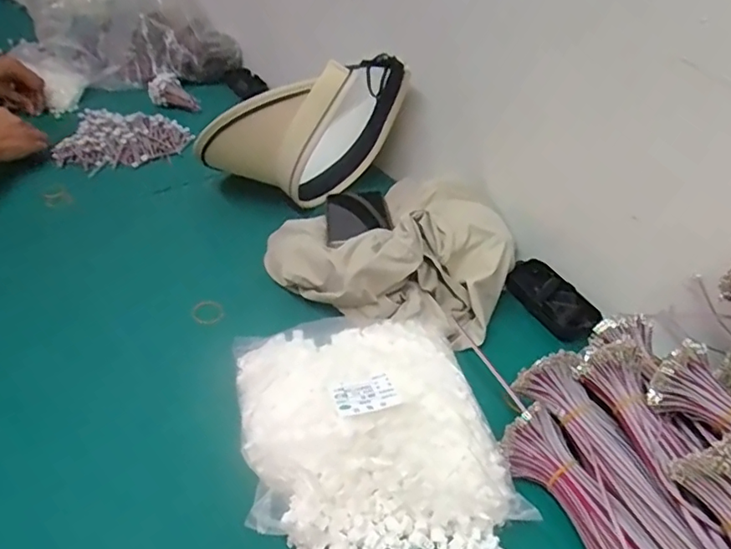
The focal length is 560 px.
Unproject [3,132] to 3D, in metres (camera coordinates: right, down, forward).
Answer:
(-0.475, -0.186, 0.739)

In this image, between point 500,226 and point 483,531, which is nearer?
point 483,531

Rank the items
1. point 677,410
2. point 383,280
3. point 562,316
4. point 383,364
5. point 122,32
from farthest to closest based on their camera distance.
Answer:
point 122,32
point 562,316
point 383,280
point 383,364
point 677,410

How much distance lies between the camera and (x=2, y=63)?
86.6 centimetres

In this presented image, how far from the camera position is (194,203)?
787 millimetres

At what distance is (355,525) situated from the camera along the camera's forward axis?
0.385 m

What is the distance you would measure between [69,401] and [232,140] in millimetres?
498

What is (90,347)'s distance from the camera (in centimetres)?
84.1

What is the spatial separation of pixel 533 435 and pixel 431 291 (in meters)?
0.178

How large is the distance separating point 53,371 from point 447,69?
0.688 metres

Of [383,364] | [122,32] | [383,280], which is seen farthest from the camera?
[122,32]

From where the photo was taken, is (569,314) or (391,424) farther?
(569,314)

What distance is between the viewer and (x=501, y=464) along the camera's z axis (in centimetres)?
42.4

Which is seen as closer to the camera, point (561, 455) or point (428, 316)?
point (561, 455)

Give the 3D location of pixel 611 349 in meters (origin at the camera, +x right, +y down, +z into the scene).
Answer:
(0.188, 0.057, 0.428)

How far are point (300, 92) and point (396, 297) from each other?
9.99 inches

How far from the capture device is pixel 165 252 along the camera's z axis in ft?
2.587

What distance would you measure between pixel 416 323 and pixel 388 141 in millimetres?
321

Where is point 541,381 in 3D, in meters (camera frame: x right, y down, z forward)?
(0.137, 0.083, 0.439)

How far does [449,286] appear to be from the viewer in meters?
0.569

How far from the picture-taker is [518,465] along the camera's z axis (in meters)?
0.431

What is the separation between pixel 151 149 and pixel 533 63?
56.1 centimetres

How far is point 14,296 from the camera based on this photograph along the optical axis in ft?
2.413
